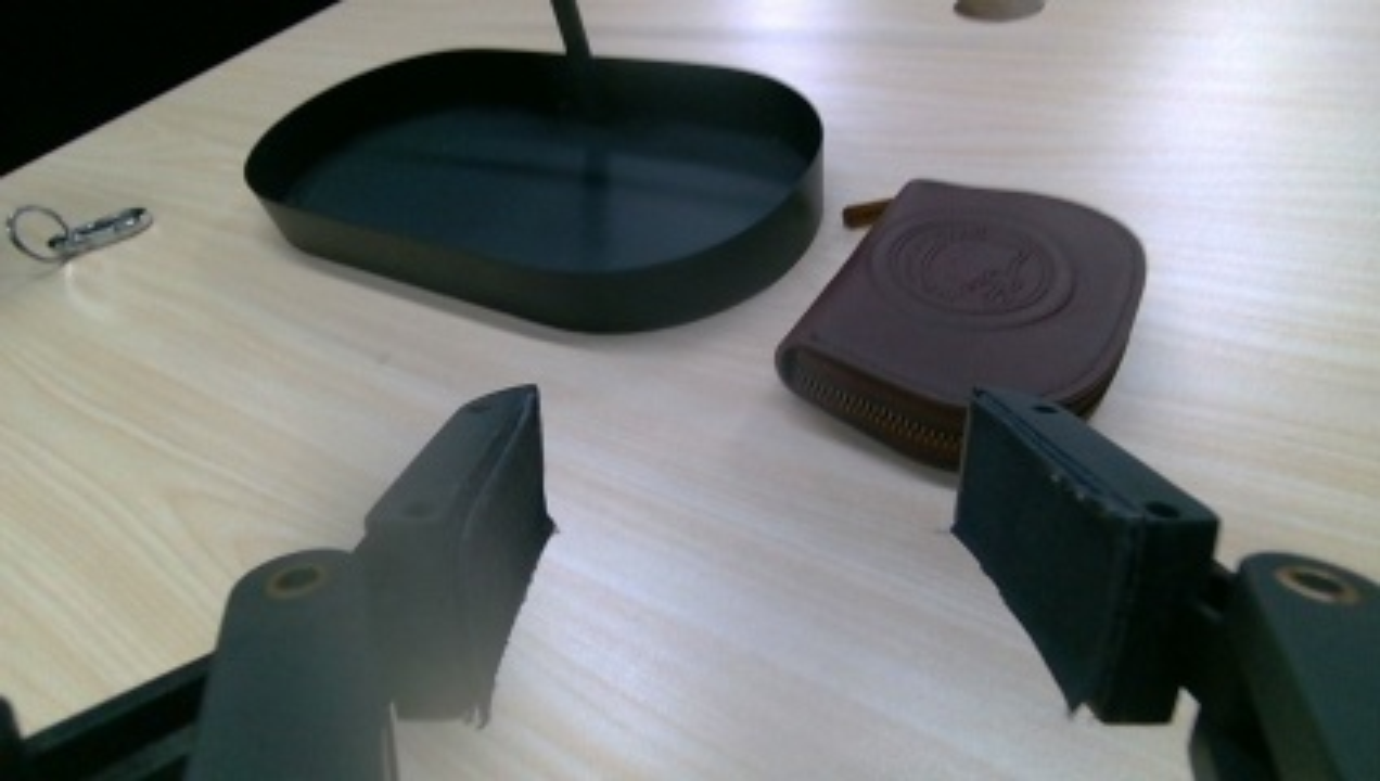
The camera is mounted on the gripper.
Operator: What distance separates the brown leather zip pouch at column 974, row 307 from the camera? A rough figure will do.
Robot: about 21 centimeters
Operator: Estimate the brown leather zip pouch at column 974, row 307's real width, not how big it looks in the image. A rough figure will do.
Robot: about 9 centimeters
